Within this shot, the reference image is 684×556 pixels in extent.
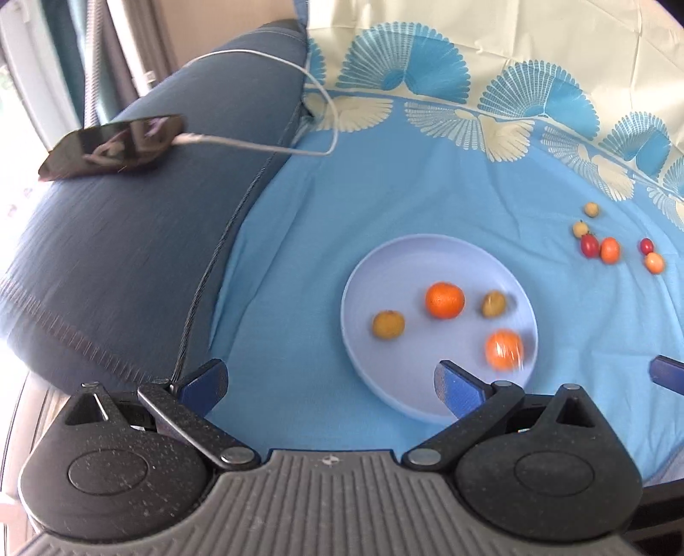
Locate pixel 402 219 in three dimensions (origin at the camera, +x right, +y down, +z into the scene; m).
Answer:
(0.083, -0.081, 0.375)

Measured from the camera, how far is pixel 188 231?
25.5 cm

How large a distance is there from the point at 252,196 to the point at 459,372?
12.88 inches

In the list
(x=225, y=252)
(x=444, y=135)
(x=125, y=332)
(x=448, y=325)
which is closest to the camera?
(x=125, y=332)

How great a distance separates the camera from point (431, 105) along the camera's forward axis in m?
0.528

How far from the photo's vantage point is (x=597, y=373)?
0.252 m

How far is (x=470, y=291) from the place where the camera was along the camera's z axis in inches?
12.20

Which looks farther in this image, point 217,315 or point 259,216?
point 259,216

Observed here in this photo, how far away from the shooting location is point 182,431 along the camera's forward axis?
65 mm

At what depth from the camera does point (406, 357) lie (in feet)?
0.902

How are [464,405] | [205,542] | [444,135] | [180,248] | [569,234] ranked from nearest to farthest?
[205,542] → [464,405] → [180,248] → [569,234] → [444,135]

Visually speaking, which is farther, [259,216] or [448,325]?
[259,216]

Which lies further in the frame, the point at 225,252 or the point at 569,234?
the point at 569,234

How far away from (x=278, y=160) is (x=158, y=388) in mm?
394

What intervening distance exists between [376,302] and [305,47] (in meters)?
0.514

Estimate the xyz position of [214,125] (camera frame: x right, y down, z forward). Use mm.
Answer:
(-125, -169, 287)

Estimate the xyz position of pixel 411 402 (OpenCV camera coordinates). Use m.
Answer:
(0.065, 0.097, 0.248)

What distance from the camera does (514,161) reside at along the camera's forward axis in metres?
0.449

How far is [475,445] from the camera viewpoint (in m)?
0.062

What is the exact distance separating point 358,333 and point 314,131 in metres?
0.378

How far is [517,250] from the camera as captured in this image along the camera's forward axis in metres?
0.351

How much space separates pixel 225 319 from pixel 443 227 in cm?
27.3

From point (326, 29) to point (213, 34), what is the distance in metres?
0.439
